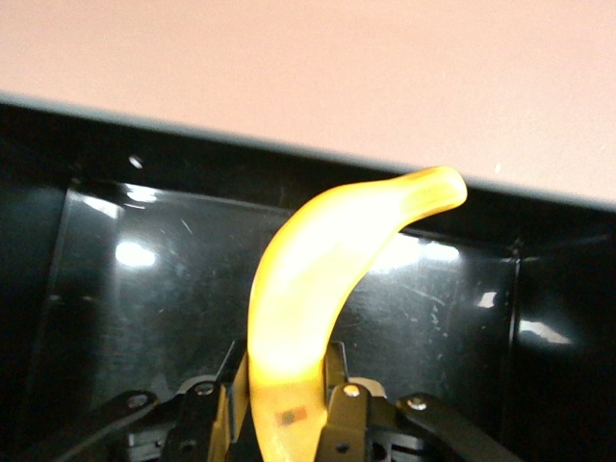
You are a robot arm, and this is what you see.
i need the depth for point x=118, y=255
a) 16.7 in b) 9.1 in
b
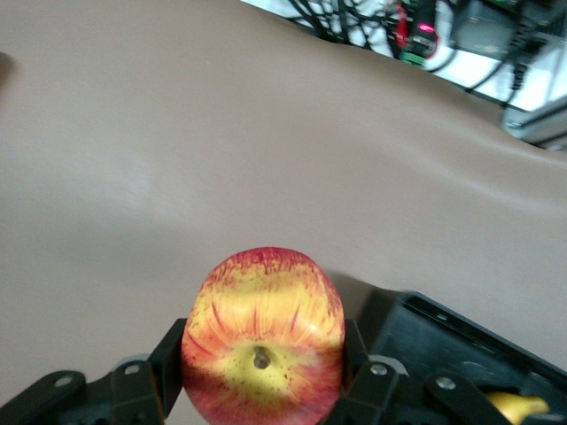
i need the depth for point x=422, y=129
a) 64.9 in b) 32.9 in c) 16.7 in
c
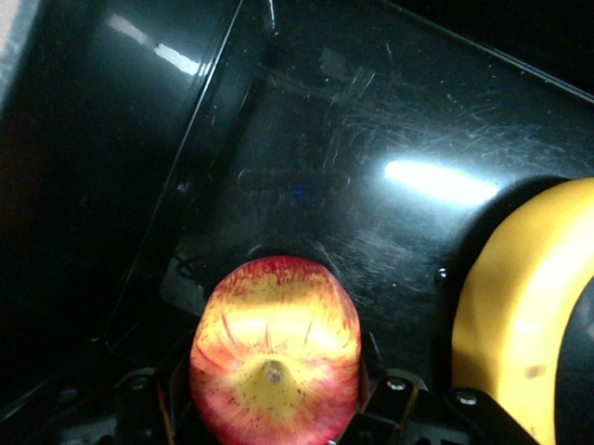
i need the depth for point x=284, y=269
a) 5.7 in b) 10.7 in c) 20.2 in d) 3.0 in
a
